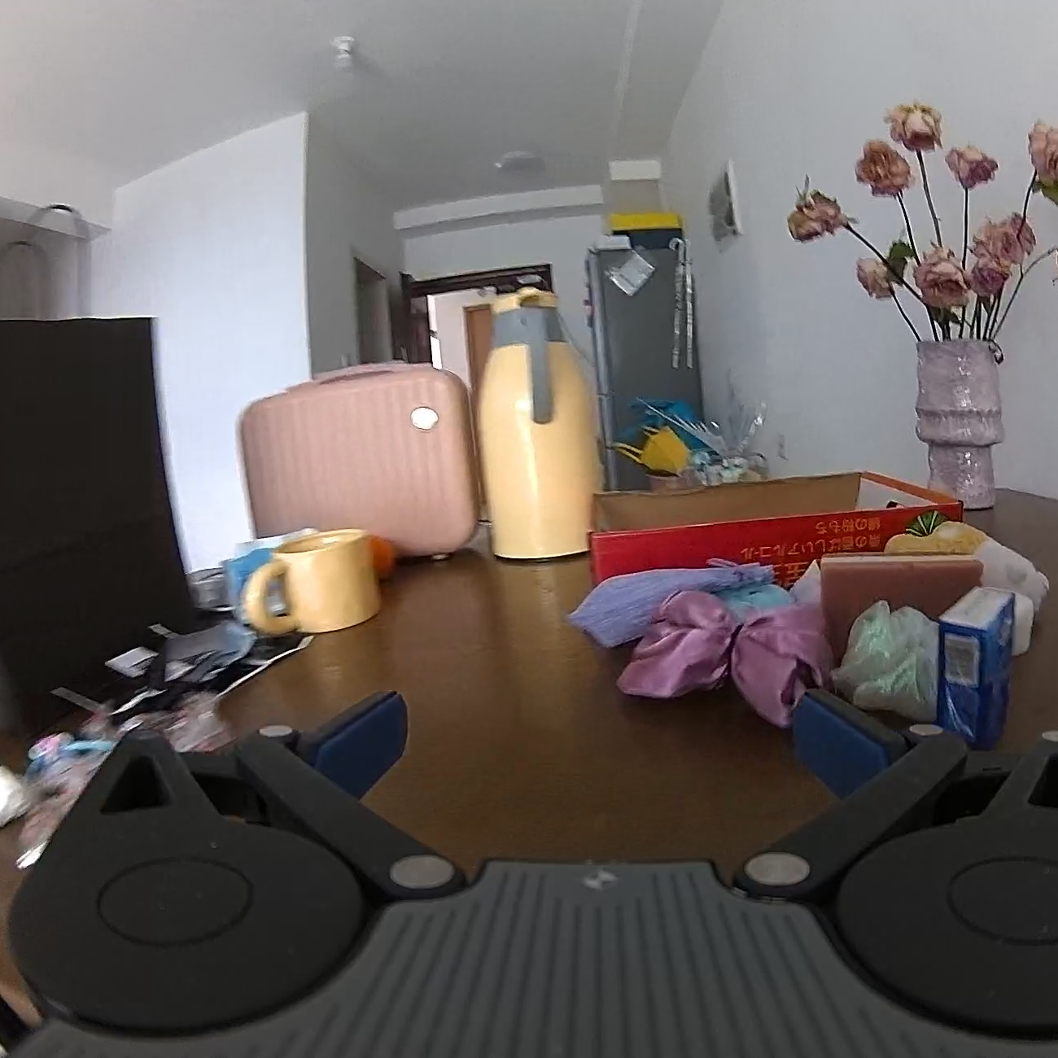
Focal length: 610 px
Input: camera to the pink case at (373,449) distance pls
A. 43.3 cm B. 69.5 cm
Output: B.
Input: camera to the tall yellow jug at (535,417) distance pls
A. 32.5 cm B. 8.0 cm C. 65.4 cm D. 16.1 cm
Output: C.
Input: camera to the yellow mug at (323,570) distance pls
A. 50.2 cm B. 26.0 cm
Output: A.
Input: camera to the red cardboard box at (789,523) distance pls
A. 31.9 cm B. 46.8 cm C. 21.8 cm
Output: B.
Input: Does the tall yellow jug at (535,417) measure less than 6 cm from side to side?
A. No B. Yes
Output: A.
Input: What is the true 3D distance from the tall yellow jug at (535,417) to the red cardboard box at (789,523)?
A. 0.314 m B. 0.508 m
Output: A.
